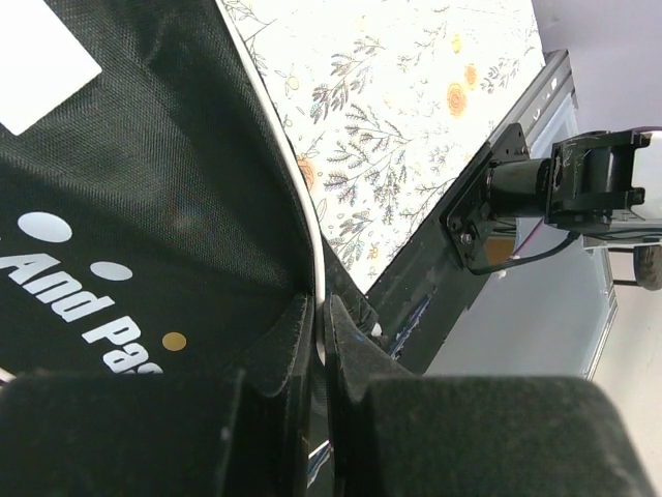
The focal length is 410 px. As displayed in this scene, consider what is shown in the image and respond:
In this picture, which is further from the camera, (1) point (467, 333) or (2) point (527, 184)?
(1) point (467, 333)

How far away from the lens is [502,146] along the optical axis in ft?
1.538

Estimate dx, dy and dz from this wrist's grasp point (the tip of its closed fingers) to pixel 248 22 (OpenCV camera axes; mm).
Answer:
(-45, -162, 103)

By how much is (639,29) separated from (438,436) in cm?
69.5

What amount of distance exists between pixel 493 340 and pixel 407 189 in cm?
24.8

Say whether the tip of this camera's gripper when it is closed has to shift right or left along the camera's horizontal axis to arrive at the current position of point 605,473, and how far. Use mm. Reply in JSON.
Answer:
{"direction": "right", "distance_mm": 22}

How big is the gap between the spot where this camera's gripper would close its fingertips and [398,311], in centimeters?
23.5

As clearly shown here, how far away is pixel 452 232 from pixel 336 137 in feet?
0.566

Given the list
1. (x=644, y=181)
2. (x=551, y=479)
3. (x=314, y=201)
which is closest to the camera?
(x=551, y=479)

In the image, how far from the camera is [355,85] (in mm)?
316

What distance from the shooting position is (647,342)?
1.614 m

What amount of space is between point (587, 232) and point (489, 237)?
4.29 inches

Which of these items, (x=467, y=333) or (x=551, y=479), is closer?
(x=551, y=479)

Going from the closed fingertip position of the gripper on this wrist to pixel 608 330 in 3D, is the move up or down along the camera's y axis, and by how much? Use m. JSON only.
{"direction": "down", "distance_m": 0.145}

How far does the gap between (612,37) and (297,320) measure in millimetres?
656

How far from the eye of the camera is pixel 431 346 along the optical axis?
407 mm

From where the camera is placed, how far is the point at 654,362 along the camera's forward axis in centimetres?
155.9

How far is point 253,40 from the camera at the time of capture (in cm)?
25.6

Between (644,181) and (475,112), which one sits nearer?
(644,181)

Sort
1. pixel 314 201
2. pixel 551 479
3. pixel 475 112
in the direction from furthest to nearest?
pixel 475 112 > pixel 314 201 > pixel 551 479

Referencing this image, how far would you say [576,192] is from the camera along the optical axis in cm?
35.4

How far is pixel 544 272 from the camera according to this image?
0.588 m

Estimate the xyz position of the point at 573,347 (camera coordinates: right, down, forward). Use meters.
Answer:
(0.433, 0.164, 0.693)

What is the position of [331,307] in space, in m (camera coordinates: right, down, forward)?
(0.003, 0.017, 0.126)

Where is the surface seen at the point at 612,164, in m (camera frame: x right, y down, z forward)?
(0.243, -0.074, 0.335)

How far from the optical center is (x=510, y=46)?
0.480m

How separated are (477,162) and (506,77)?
0.403 feet
